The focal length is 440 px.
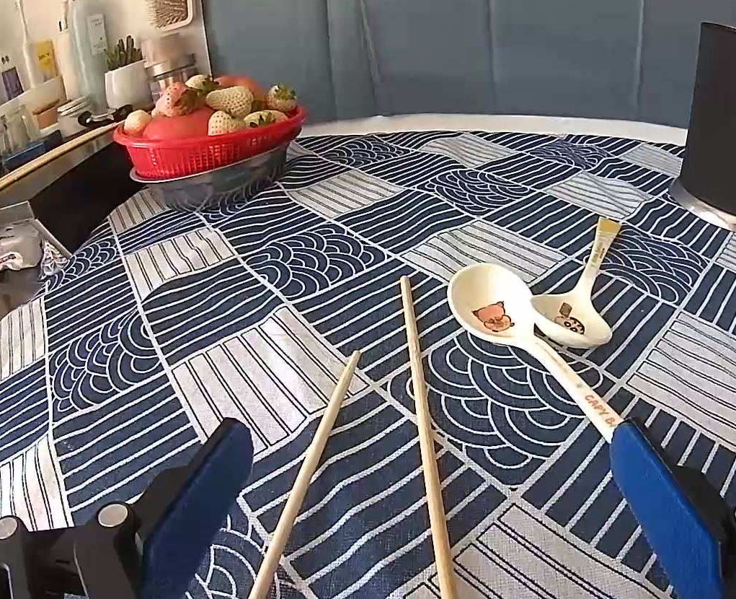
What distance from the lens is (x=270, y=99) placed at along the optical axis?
0.38 meters

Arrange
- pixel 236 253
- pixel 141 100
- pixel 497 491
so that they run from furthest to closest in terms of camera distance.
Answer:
pixel 141 100 > pixel 236 253 > pixel 497 491

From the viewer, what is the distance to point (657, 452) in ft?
0.26

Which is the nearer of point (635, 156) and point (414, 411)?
point (414, 411)

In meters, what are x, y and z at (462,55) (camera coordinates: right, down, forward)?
(0.109, -0.305, 0.484)

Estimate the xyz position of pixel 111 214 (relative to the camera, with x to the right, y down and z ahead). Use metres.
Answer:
(-0.261, -0.083, 0.387)

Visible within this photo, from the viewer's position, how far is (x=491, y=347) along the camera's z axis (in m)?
0.20

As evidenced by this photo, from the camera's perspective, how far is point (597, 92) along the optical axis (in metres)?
0.47

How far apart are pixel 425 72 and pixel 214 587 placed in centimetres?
55.7

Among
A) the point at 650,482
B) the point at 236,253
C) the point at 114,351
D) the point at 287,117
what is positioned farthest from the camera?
the point at 287,117

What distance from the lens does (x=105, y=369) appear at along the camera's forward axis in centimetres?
20.8

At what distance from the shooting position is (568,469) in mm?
139

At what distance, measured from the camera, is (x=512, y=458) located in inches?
5.81

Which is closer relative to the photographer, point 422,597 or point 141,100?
point 422,597

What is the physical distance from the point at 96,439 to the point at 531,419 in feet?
0.63

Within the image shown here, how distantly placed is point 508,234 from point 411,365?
0.14 meters

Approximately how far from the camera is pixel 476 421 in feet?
0.54

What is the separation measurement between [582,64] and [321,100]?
345 mm

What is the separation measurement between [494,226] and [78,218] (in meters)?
0.38

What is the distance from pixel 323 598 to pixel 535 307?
15.2 centimetres

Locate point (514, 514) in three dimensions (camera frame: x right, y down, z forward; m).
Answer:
(0.047, 0.072, 0.129)

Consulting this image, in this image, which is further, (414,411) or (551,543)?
(414,411)

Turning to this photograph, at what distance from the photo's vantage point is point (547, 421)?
0.518 ft
